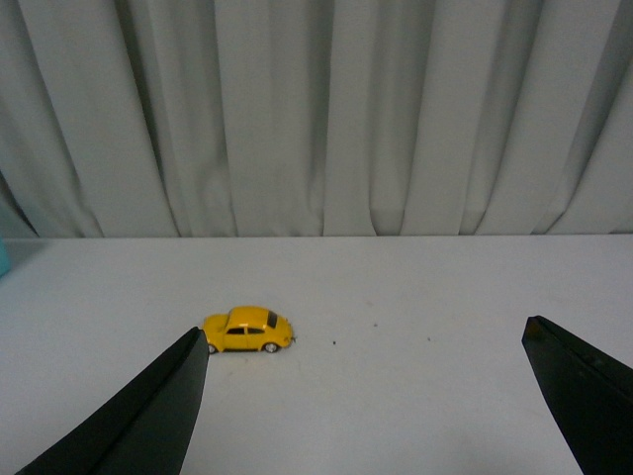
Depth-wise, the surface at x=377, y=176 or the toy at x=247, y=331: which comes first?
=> toy at x=247, y=331
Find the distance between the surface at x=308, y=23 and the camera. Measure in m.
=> 0.500
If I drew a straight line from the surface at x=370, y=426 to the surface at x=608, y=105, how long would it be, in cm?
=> 53.7
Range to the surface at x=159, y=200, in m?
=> 0.644
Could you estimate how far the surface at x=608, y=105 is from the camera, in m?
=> 0.543
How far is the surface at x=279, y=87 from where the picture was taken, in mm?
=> 543
